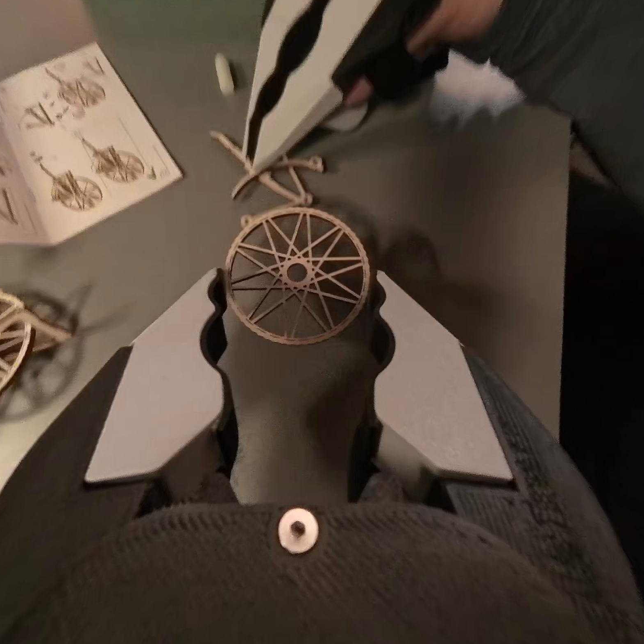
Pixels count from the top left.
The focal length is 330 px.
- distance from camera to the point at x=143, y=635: 1.6 inches
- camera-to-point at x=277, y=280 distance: 5.9 inches
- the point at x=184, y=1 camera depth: 10.2 inches
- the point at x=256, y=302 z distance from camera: 6.0 inches
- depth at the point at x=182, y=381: 3.1 inches
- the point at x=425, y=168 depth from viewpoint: 8.1 inches
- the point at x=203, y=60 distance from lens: 9.3 inches
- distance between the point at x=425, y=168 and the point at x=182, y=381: 7.6 inches
